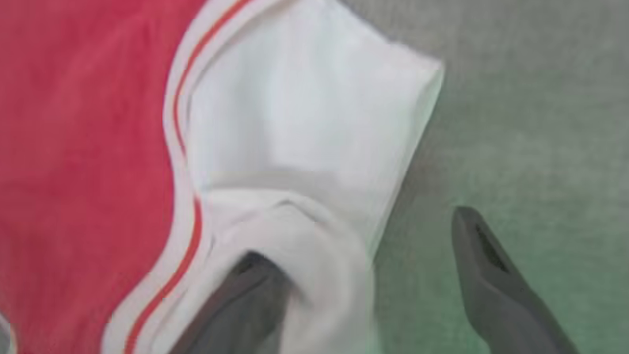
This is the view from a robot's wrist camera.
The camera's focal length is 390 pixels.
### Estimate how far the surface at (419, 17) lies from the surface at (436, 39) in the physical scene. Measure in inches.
0.4 in

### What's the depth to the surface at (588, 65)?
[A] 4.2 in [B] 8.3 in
[A] 4.2 in

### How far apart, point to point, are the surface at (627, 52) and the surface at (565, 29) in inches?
0.7 in

